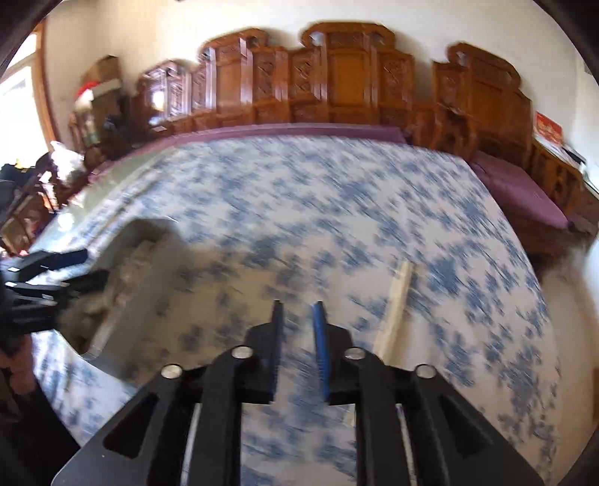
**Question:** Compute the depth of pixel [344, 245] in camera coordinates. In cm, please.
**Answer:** 29.1

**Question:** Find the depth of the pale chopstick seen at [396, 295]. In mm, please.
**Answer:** 230

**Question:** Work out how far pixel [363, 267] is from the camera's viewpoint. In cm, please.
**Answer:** 26.3

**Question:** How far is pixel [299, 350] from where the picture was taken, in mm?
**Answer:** 199

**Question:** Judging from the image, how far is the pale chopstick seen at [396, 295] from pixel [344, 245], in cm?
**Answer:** 9.5

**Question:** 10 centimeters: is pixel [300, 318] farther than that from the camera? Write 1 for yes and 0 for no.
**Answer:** 1

